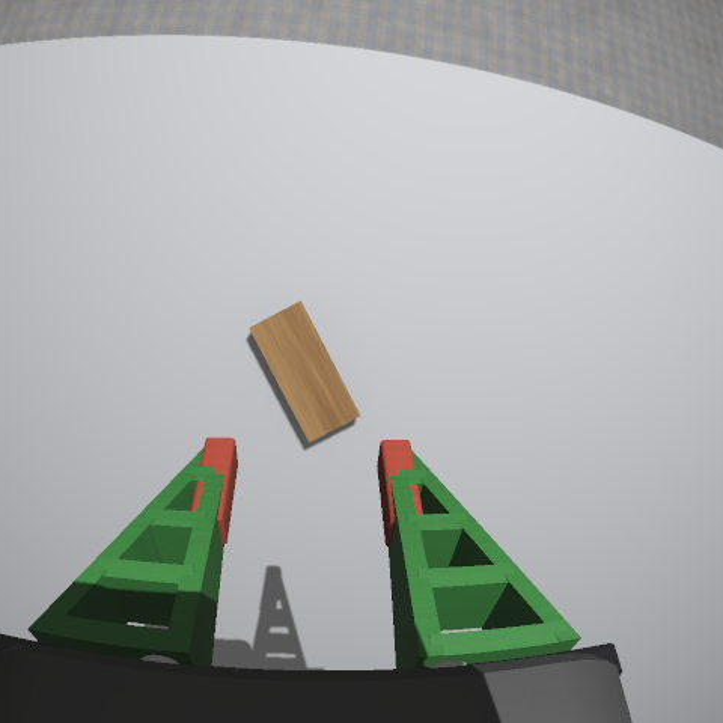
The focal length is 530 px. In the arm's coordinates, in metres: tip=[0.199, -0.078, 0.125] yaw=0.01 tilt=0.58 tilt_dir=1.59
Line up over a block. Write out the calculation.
Block: pixel (305, 371)
Where the gripper would land: (310, 383)
Gap right in the picture: about -0.004 m
Gap up in the picture: about 0.007 m
Picture right, in the arm's axes = (cos(yaw), sin(yaw)) = (cos(0.01), sin(0.01)) = (1.000, 0.010)
Picture up, in the arm's axes = (-sin(yaw), cos(yaw)) = (-0.010, 1.000)
Move = gap right * picture right + gap up * picture up = -0.004 * (1.000, 0.010) + 0.007 * (-0.010, 1.000) = (-0.004, 0.007) m
New position = tip + move = (0.199, -0.078) + (-0.004, 0.007) = (0.195, -0.071) m
Length of the move = sqrt((-0.004)^2 + 0.007^2) = 0.008 m
Lined up already (within 0.02 m)? 0.008 < 0.02, so yes
